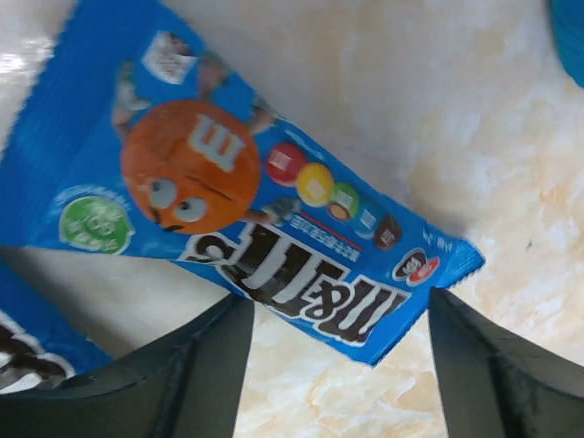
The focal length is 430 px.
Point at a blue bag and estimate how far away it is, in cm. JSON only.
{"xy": [159, 169], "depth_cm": 9.5}
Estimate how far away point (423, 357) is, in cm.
21.0
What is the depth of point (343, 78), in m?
0.116
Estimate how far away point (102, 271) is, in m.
0.128
